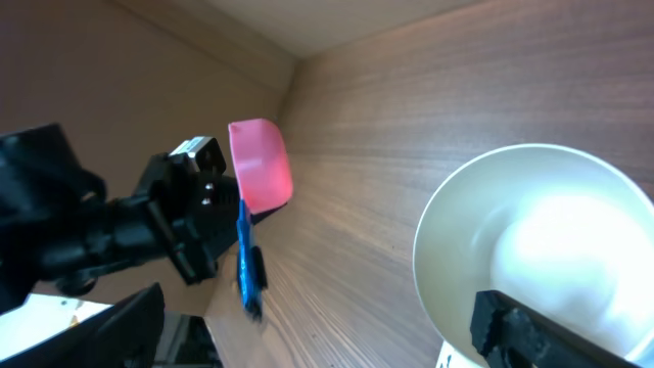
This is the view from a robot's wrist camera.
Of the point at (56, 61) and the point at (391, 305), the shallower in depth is the point at (391, 305).
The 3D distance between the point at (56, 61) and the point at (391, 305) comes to 807mm.
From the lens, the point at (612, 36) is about 318mm away.
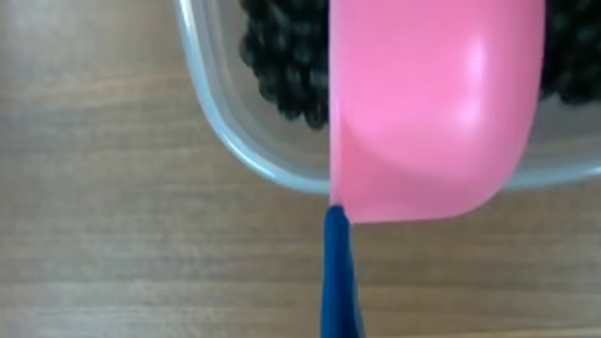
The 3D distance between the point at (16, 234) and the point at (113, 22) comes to 112mm.
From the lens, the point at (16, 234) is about 303mm away.
